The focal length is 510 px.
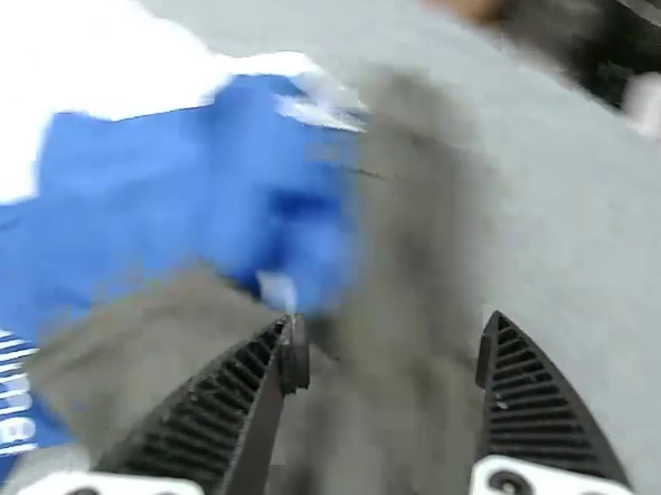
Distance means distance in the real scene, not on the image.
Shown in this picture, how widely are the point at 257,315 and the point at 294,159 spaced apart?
0.111 m

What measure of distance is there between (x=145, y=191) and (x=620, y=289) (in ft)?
1.059

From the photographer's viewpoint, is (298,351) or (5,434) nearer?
(298,351)

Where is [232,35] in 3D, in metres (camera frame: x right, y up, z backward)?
(-0.070, 0.151, -0.361)

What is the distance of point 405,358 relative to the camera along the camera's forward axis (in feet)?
1.048

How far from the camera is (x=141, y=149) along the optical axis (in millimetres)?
323

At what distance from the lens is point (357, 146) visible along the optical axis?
1.150 ft

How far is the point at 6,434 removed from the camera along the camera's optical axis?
0.252m

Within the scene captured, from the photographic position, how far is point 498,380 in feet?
0.333

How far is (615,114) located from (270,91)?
0.263 meters

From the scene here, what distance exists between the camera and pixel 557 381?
9.9cm

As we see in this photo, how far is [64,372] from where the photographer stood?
0.251 m

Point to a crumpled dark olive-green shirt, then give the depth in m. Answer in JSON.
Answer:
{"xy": [417, 229], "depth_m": 0.342}

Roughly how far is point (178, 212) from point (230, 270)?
50 millimetres

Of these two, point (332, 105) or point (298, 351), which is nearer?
point (298, 351)

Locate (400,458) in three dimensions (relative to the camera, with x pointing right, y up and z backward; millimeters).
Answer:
(41, -123, -299)

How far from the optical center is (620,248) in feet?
1.186

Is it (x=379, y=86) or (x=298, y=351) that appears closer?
(x=298, y=351)
